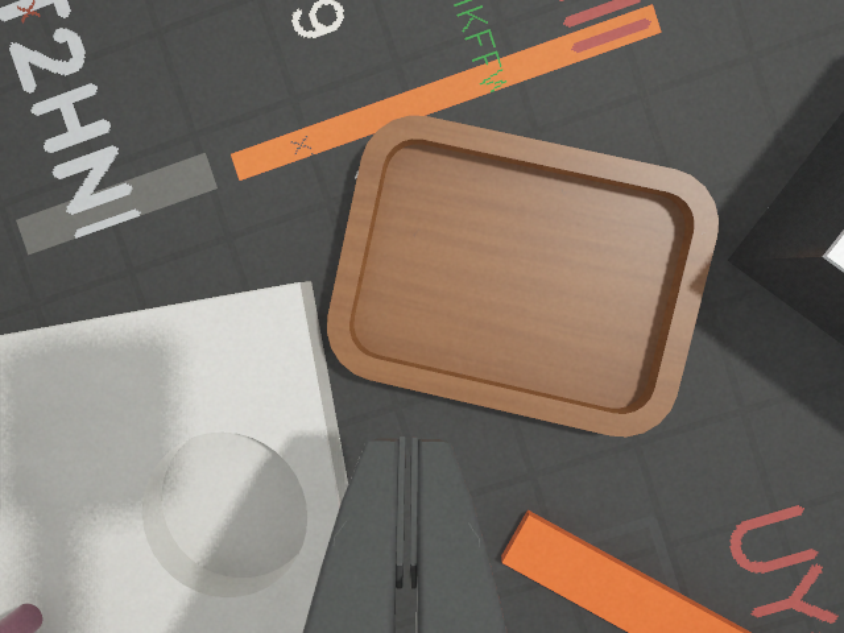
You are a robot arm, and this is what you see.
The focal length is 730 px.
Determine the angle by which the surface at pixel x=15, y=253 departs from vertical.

~90 degrees

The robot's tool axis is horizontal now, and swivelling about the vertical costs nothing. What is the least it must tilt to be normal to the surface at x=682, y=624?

~90 degrees

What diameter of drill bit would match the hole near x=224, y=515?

~5 centimetres

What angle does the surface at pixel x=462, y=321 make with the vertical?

~90 degrees

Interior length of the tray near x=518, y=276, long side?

~8 centimetres

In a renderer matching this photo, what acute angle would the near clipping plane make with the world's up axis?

~85 degrees

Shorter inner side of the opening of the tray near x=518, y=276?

~6 centimetres

